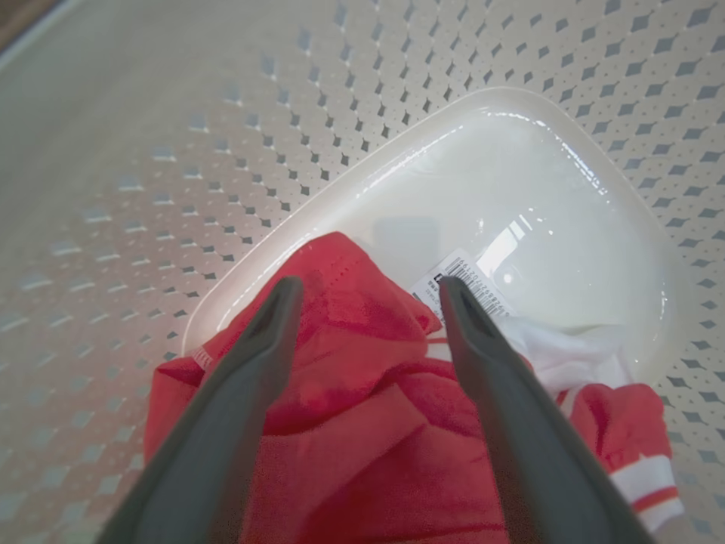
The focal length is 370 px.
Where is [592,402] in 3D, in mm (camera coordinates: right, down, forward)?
(92, 52, 143)

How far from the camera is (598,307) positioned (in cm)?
20.1

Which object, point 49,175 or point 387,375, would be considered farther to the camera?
point 387,375

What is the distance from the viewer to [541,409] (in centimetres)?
6.4

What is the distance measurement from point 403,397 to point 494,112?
0.161m

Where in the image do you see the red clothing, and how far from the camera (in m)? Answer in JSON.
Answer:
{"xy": [347, 363], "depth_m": 0.130}

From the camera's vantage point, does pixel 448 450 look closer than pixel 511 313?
Yes

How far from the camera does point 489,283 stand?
0.207 metres

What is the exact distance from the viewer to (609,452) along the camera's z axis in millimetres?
123

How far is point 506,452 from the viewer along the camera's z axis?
0.210ft

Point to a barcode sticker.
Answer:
[459,266]

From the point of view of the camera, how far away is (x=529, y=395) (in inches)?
2.63

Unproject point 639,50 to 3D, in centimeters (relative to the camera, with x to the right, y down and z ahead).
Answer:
(10.8, -8.7, 13.2)

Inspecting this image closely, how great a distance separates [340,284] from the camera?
14.6 centimetres

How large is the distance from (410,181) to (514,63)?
0.253 ft

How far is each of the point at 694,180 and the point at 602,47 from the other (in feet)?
0.238

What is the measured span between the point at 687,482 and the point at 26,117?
9.49 inches

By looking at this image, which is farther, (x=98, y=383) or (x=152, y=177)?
(x=98, y=383)

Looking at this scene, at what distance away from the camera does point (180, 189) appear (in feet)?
0.389
